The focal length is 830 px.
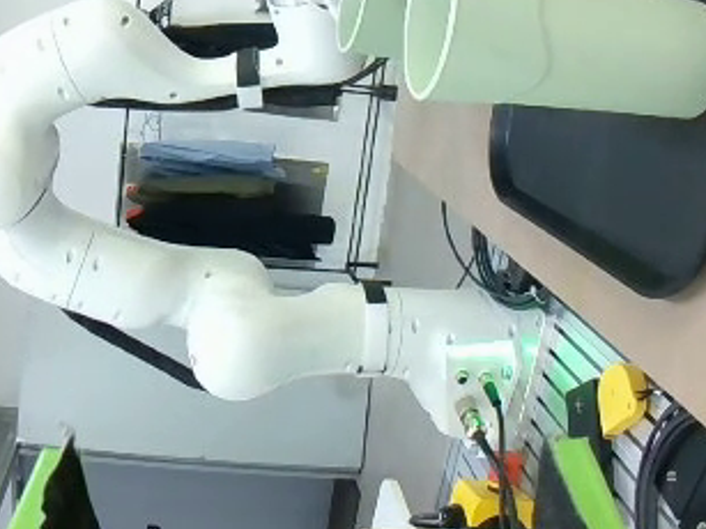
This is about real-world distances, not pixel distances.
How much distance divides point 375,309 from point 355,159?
11.211ft

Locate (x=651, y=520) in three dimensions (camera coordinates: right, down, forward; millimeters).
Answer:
(257, 220, 663)

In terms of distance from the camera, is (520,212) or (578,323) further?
(578,323)

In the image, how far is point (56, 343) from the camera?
170.83 inches

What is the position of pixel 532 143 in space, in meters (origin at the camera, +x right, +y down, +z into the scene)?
(0.143, -0.095, 0.648)

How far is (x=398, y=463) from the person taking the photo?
407.1cm

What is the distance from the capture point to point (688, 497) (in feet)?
2.008

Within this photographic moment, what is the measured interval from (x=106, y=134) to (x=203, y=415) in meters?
1.612

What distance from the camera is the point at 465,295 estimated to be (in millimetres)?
1000

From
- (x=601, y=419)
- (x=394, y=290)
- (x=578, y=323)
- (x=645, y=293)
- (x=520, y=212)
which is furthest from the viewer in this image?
(x=394, y=290)

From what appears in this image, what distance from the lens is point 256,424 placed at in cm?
454.0

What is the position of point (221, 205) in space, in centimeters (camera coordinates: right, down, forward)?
(-66.0, -29.5, 416.9)

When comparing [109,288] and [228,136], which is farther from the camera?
[228,136]

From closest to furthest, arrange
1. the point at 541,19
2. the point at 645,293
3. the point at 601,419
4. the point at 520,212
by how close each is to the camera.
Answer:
the point at 541,19 < the point at 645,293 < the point at 520,212 < the point at 601,419

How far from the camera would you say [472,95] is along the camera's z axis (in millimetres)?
399

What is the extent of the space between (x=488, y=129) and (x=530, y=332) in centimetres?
31.0

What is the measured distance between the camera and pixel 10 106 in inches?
32.34

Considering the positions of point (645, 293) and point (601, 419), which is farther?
point (601, 419)

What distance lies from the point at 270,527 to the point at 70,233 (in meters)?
4.264

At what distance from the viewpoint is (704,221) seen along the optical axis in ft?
1.367

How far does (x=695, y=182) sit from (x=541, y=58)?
0.120 metres

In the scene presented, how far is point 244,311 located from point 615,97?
0.566 m

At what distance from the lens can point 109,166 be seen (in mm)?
4210
